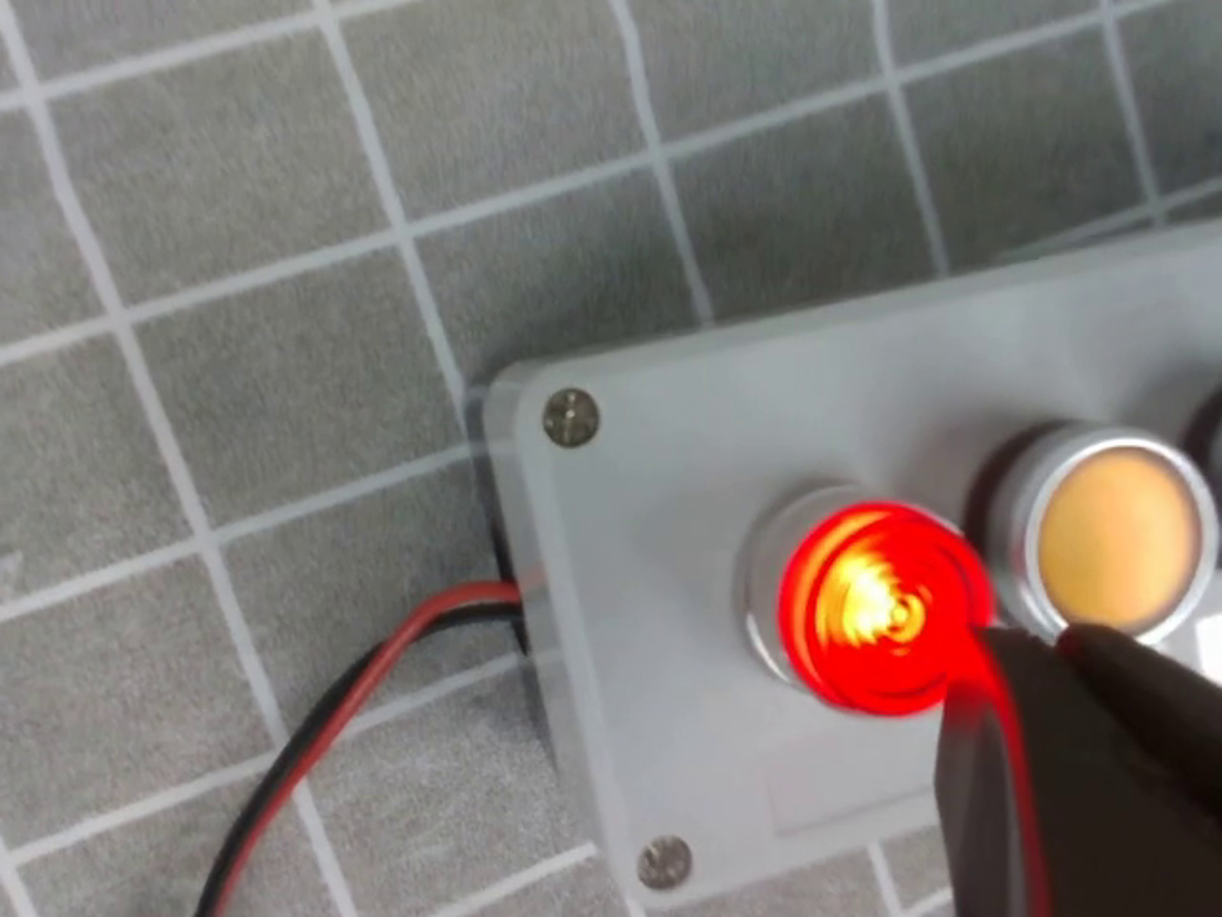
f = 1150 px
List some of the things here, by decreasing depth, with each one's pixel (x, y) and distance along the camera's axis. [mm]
1. gray control box: [632, 482], 138 mm
2. red indicator light: [879, 602], 129 mm

